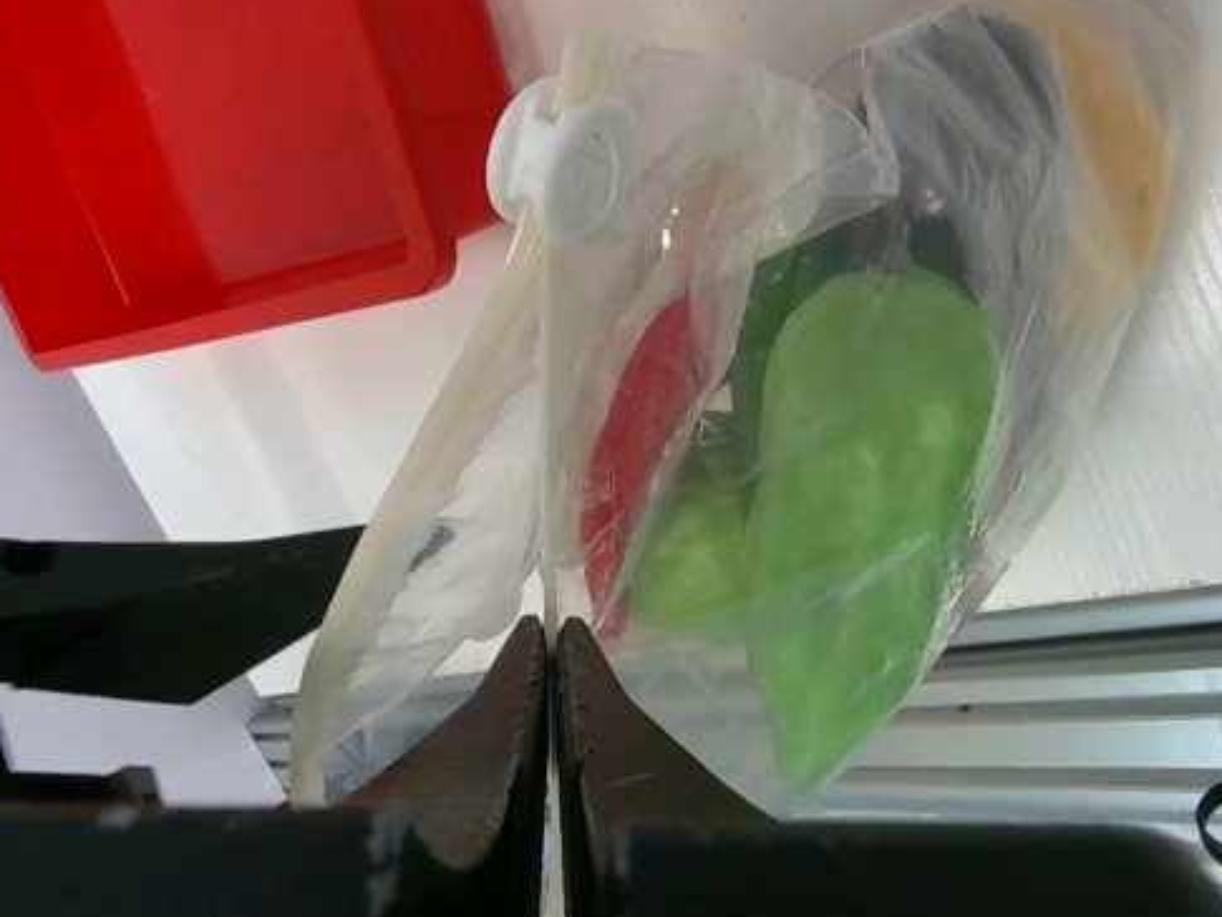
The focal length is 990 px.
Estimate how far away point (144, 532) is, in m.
0.891
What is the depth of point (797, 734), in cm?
21.9
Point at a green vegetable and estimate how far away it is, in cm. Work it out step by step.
Position in the image: (883, 364)
Edges: (825, 773), (896, 274)
Size in pixels = sqrt((896 - 825)^2 + (773 - 274)^2) = 504 px
Actual size: about 11.0 cm
Distance from the camera = focal length * actual size / size in pixels = 990 * 11.0 / 504 = 21.6 cm
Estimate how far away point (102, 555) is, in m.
0.189
